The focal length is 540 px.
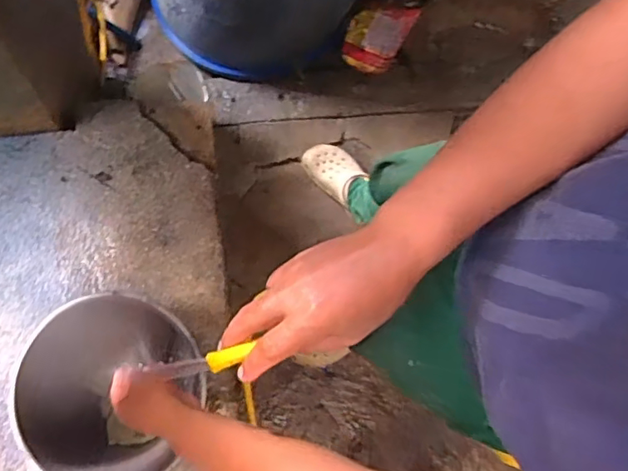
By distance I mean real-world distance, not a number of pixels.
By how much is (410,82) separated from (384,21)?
0.232 metres

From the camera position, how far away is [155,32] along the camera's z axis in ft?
4.781

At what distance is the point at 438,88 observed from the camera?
157.4 centimetres

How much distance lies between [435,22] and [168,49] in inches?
31.29

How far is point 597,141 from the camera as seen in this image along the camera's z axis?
1.350ft

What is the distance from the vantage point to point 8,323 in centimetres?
81.1

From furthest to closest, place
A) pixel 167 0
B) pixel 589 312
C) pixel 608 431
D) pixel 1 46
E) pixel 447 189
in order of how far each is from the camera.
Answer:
1. pixel 167 0
2. pixel 1 46
3. pixel 447 189
4. pixel 589 312
5. pixel 608 431

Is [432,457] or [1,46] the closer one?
[1,46]

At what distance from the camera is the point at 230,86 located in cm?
142.9

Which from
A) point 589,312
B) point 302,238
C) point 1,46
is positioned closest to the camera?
point 589,312

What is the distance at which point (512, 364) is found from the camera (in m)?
0.423

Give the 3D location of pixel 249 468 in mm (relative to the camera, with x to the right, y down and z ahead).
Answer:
(-56, 187, 451)

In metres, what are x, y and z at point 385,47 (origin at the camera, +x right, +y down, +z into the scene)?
(0.180, -0.501, 1.437)

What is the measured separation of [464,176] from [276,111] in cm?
108.7

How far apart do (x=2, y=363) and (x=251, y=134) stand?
0.856 meters

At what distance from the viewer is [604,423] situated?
1.025 feet

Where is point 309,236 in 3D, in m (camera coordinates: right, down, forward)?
(-0.021, -0.002, 1.420)

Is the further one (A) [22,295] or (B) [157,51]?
(B) [157,51]

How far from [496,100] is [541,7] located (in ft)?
5.000

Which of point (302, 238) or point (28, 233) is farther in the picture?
point (302, 238)

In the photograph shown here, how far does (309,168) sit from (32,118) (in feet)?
2.579

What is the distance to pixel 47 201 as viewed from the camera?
841mm

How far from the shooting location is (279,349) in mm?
412
